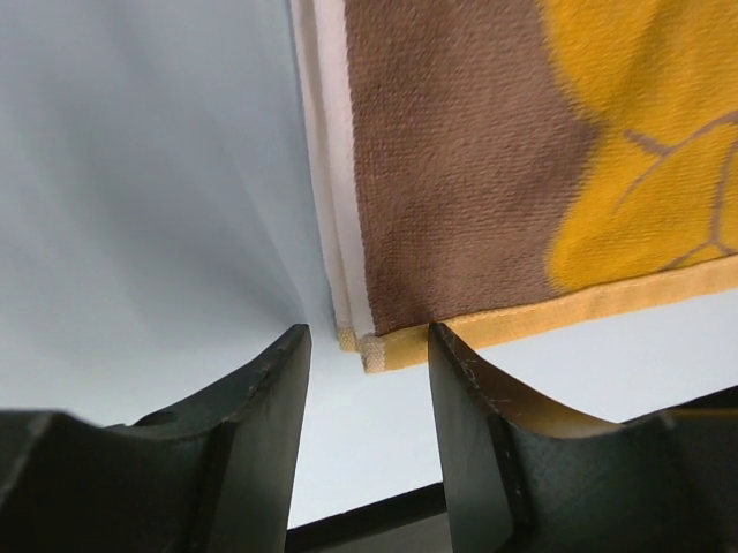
Prompt: Which way should the end effector shift to line up with the towel at (524,160), left or right?
Response: right

Prompt: Tool tip moves 8.9 cm along its heading. Still short of the towel at (524,160) afterwards? Return a boolean.
Response: false

